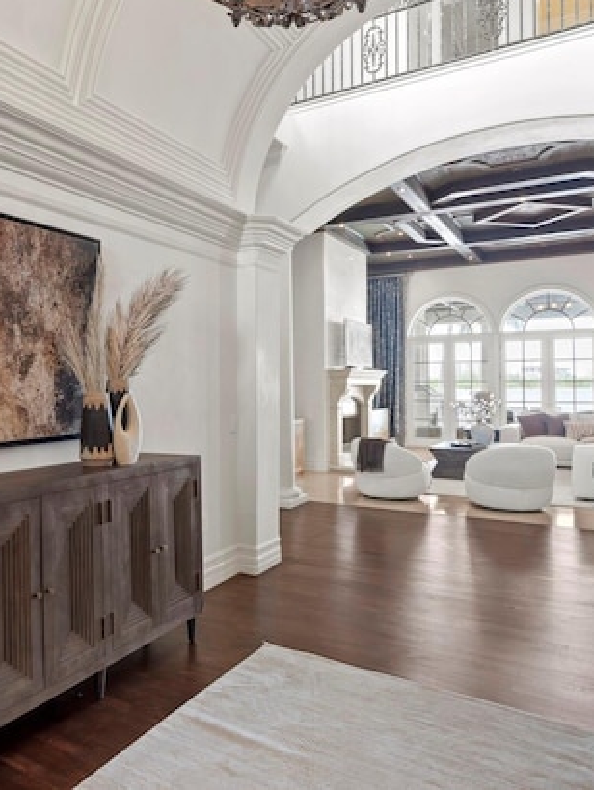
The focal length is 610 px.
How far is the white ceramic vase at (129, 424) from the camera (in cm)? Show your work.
Edge pixels: (127, 391), (127, 466)
Actual size: about 35.7 cm
Apparent size = 466 - 391 = 75 px
Depth = focal length * actual size / apparent size = 610 * 35.7 / 75 = 290.4 cm
